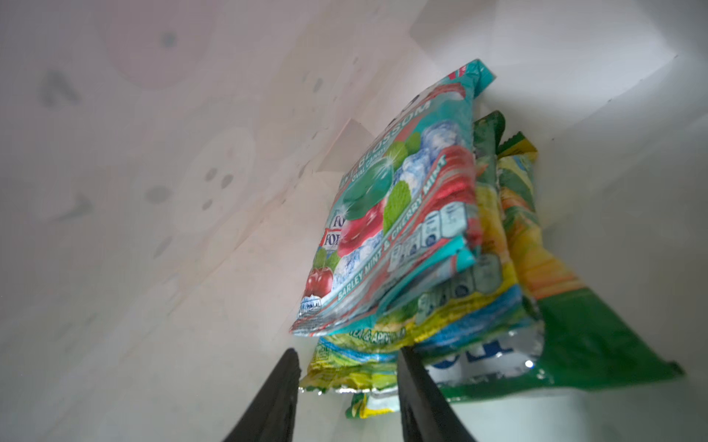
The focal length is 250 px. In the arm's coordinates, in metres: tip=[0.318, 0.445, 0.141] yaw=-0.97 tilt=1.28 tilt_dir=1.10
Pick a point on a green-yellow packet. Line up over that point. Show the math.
Green-yellow packet: pixel (345, 376)
Going straight down, the gripper lands at: (380, 361)
Offset right in the image ≈ -0.035 m
Offset up in the image ≈ -0.005 m
Image right, in the arm's axes = (cos(yaw), sin(yaw)) = (cos(-0.97), sin(-0.97)) = (0.565, -0.825)
Image up, in the arm's axes = (-sin(yaw), cos(yaw)) = (0.825, 0.565)
Move = offset right × image right + offset up × image up = -0.035 × (0.565, -0.825) + (-0.005) × (0.825, 0.565) = (-0.024, 0.026) m
New position = tip + move = (0.318, 0.445) + (-0.024, 0.026) = (0.294, 0.471) m
Length of the move = √((-0.024)² + 0.026²) = 0.035 m
Lined up to begin with (within 0.02 m)? 0.035 ≥ 0.02, so no
